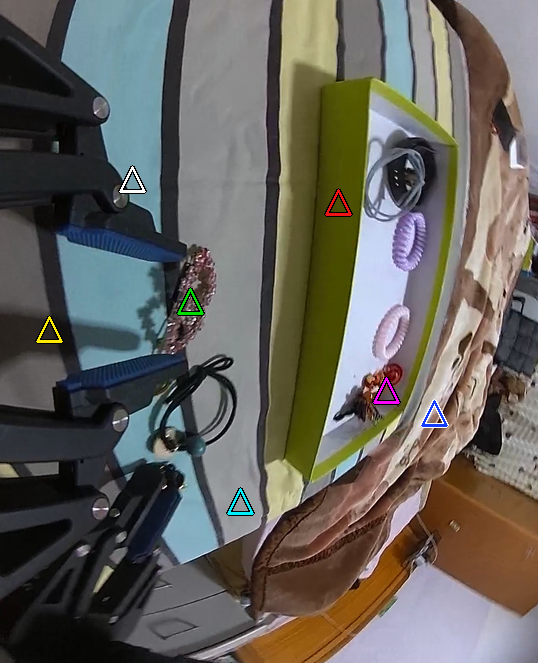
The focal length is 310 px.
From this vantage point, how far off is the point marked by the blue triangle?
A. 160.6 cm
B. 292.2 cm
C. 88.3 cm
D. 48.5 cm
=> C
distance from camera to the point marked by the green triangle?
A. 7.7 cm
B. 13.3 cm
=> B
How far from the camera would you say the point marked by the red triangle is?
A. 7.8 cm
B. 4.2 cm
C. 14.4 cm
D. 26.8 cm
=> C
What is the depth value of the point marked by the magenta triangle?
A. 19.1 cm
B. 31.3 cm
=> B
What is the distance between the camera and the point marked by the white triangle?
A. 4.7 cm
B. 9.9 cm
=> B
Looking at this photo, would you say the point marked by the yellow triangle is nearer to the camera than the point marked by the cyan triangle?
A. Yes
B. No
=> A
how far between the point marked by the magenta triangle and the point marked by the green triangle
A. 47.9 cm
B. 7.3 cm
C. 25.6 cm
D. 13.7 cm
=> C
